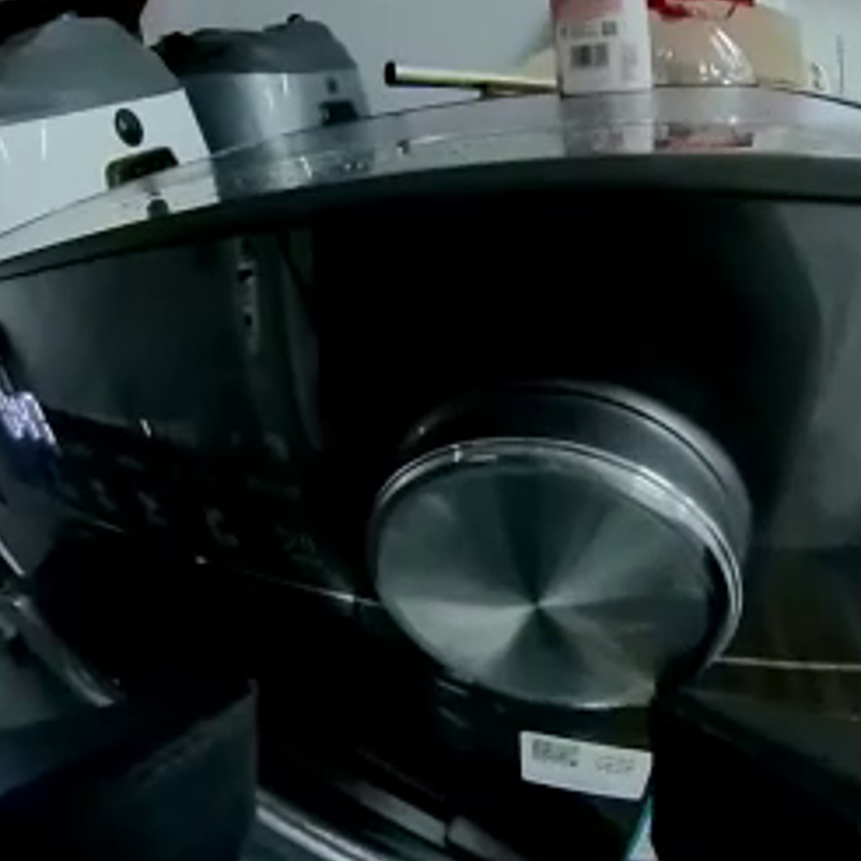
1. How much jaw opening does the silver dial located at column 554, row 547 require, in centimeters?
6 centimeters
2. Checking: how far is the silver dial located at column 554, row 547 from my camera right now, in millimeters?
77 millimeters
